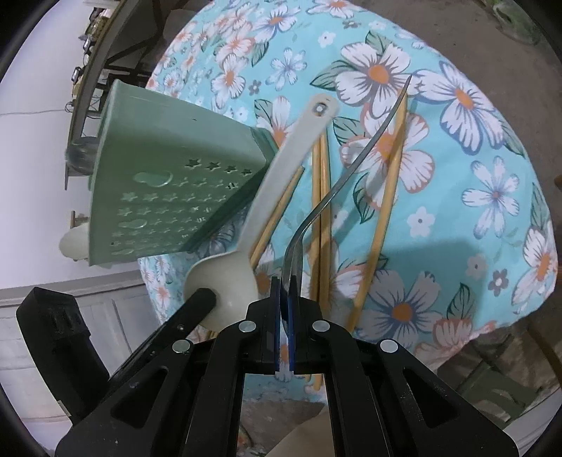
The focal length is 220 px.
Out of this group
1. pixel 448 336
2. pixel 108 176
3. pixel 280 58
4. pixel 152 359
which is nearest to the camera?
pixel 152 359

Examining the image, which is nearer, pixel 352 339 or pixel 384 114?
pixel 352 339

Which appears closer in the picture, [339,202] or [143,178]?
[143,178]

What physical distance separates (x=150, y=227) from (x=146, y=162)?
0.279 feet

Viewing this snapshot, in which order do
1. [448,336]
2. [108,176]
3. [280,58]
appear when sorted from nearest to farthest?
[108,176] → [448,336] → [280,58]

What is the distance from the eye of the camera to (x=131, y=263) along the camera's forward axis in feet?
3.99

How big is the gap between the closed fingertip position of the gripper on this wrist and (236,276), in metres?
0.04

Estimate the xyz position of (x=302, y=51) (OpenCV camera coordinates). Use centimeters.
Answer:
(1.4, -16.4, 14.7)

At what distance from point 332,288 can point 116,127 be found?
0.17 metres

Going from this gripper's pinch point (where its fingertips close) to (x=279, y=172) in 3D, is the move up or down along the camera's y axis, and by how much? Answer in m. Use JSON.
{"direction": "up", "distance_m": 0.065}

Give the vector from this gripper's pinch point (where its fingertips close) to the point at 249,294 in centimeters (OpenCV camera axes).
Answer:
(-2.8, 1.0, 2.1)

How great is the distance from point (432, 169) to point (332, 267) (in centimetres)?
9.8

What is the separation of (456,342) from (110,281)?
5.707 ft

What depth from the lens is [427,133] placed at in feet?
0.35

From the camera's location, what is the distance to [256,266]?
19.7 centimetres

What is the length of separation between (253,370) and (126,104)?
134mm

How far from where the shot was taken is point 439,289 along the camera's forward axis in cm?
11.3

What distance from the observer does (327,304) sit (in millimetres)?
158

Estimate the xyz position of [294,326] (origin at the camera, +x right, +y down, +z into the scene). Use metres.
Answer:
(0.003, 0.038, 0.080)

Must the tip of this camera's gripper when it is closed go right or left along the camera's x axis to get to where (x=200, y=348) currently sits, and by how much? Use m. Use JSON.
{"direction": "left", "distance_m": 0.034}

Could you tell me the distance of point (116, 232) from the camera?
0.14 m

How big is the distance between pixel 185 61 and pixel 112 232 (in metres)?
0.34

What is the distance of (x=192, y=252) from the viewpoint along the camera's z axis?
0.26 m

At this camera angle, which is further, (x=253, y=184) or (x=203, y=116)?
(x=253, y=184)

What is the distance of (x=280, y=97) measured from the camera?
0.17 m

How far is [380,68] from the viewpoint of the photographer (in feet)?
0.38

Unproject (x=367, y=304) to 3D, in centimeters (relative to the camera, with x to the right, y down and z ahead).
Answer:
(5.7, 5.3, 14.0)
